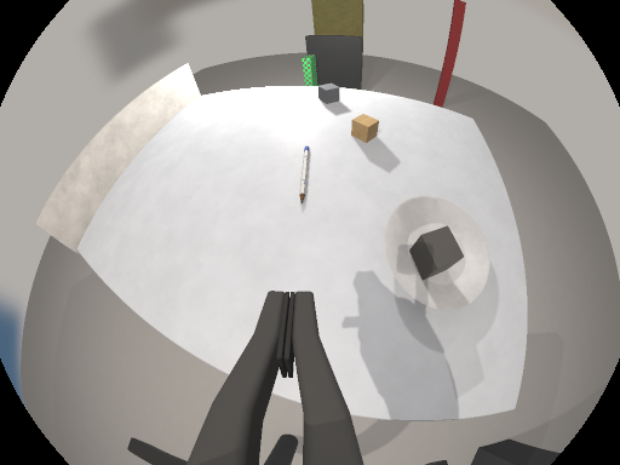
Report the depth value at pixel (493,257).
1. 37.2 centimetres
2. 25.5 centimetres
2
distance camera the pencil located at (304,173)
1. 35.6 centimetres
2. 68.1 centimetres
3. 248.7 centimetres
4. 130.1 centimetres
1
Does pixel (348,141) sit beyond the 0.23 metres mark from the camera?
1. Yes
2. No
1
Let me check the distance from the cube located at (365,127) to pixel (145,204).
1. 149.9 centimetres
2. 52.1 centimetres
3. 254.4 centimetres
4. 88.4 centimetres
2
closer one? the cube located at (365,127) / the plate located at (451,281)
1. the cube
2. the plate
2
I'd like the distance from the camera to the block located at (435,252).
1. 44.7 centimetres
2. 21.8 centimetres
2
